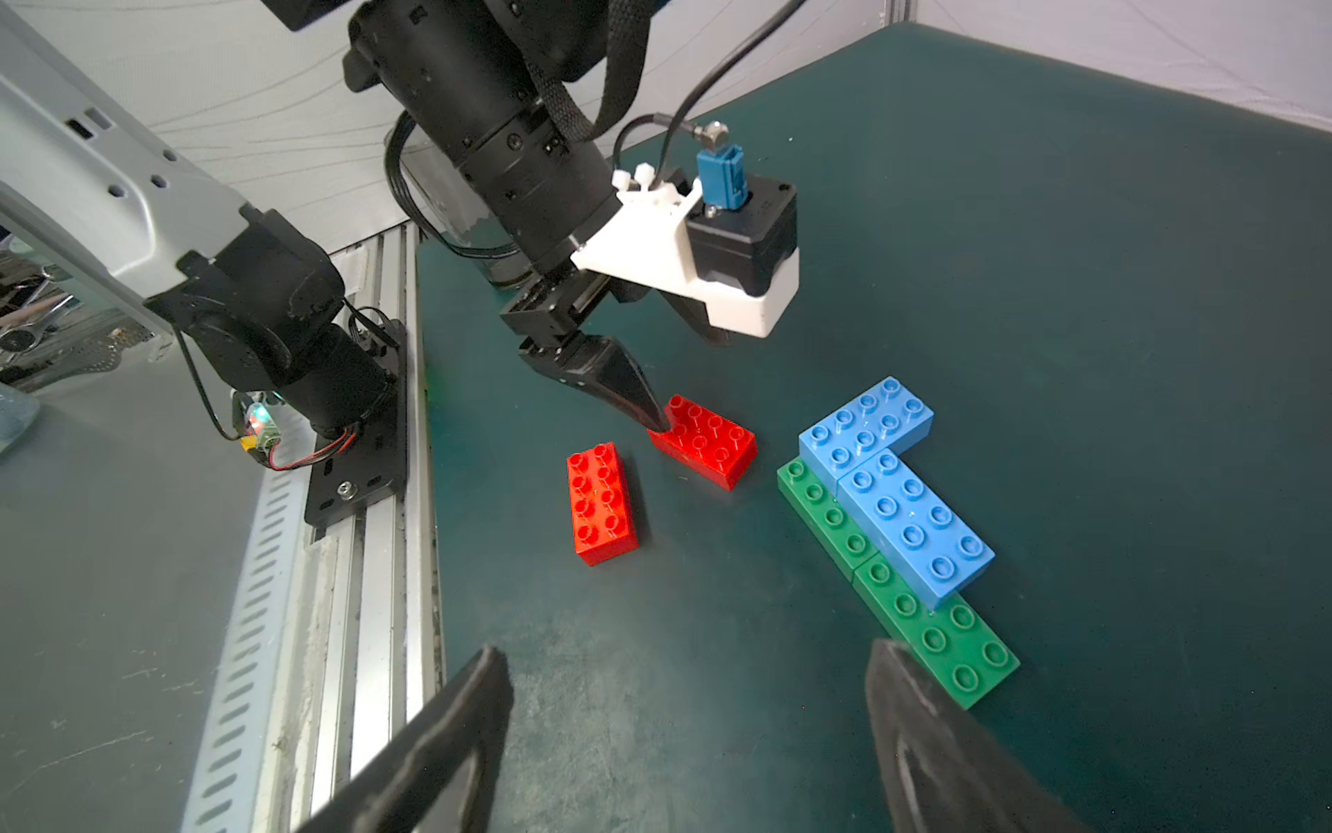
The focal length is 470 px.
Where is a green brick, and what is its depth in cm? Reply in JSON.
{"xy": [959, 649], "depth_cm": 21.0}
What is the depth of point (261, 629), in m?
0.300
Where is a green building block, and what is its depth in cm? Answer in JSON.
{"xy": [816, 507], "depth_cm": 25.7}
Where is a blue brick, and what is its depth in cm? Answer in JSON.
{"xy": [932, 548], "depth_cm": 21.5}
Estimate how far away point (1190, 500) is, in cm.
24.3
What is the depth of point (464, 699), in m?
0.079
